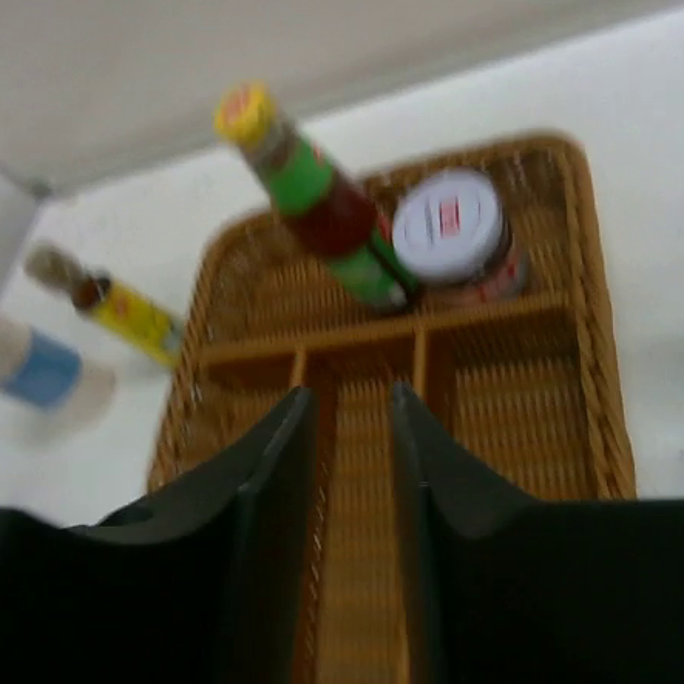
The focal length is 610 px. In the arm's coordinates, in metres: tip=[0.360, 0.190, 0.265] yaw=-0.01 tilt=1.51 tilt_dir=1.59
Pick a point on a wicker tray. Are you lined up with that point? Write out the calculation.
Wicker tray: pixel (518, 375)
Going straight down, the gripper lands at: (564, 585)
Gap right in the picture ~ -0.001 m
Gap up in the picture ~ 0.118 m
Picture right, in the arm's axes = (cos(yaw), sin(yaw)) = (cos(-0.01), sin(-0.01)) = (1.000, -0.010)
Picture up, in the arm's axes = (-sin(yaw), cos(yaw)) = (0.010, 1.000)
Move = gap right * picture right + gap up * picture up = -0.001 * (1.000, -0.010) + 0.118 * (0.010, 1.000) = (0.000, 0.118) m
Target = tip + move = (0.360, 0.190) + (0.000, 0.118) = (0.360, 0.308) m
Length of the move = sqrt(0.000**2 + 0.118**2) = 0.118 m
Lined up (within 0.02 m)? 0.118 >= 0.02, so no
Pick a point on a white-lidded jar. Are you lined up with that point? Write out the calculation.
White-lidded jar: pixel (453, 235)
Going straight down, the gripper lands at: (564, 585)
Gap right in the picture ~ -0.003 m
Gap up in the picture ~ 0.153 m
Picture right, in the arm's axes = (cos(yaw), sin(yaw)) = (cos(-0.01), sin(-0.01)) = (1.000, -0.010)
Picture up, in the arm's axes = (-sin(yaw), cos(yaw)) = (0.010, 1.000)
Move = gap right * picture right + gap up * picture up = -0.003 * (1.000, -0.010) + 0.153 * (0.010, 1.000) = (-0.001, 0.153) m
Target = tip + move = (0.360, 0.190) + (-0.001, 0.153) = (0.359, 0.343) m
Length of the move = sqrt((-0.001)**2 + 0.153**2) = 0.153 m
Lined up (within 0.02 m)? 0.153 >= 0.02, so no
